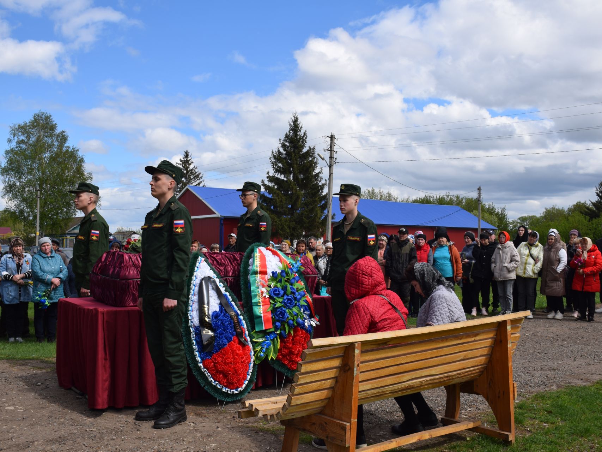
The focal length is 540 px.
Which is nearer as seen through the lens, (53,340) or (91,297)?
(91,297)

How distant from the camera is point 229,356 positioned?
538 centimetres

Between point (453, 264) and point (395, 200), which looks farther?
point (395, 200)

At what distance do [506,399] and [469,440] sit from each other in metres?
0.47

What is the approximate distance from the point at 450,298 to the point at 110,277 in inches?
127

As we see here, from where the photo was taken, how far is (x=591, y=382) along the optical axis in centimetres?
636

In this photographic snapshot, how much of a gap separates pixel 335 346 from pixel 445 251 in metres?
8.37

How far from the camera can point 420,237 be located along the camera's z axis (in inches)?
467

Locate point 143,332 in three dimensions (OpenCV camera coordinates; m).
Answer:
(-1.50, 1.01, 5.16)

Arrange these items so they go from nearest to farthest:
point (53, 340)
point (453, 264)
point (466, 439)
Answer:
point (466, 439) < point (53, 340) < point (453, 264)

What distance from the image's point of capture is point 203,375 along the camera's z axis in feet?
17.3

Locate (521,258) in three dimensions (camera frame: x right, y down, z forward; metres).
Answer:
(4.76, 0.71, 11.73)

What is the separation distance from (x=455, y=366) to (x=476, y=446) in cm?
72

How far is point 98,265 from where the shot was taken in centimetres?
569

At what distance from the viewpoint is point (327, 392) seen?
11.2ft

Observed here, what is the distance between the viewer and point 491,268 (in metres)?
11.8

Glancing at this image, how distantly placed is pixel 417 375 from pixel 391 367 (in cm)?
33

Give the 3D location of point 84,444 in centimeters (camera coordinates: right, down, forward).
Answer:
(-168, 169, 422)

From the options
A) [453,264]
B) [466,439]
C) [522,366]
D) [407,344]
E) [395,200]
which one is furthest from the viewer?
[395,200]

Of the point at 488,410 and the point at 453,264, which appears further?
the point at 453,264

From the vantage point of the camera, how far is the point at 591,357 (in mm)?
7796

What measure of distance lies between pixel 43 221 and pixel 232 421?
51.8 m

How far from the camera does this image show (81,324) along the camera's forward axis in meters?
5.27
